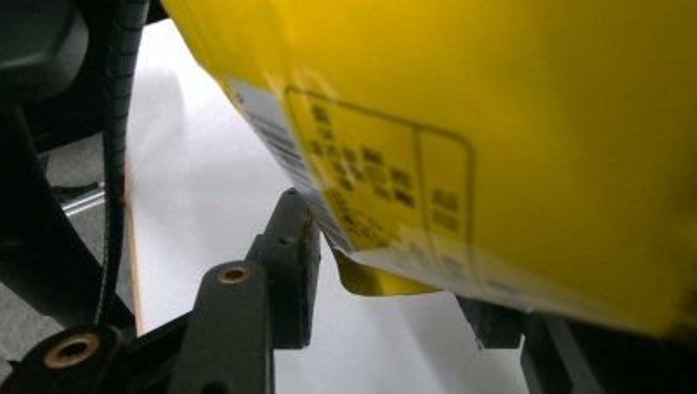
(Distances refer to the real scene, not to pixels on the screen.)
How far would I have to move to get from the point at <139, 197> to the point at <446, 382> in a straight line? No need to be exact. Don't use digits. seventeen centimetres
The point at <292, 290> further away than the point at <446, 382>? nope
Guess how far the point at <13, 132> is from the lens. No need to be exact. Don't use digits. twenty-one centimetres
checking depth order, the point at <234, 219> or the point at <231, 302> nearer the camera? the point at <231, 302>
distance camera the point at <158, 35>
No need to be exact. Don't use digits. twenty-nine centimetres
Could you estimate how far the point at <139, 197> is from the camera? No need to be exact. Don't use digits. twenty centimetres
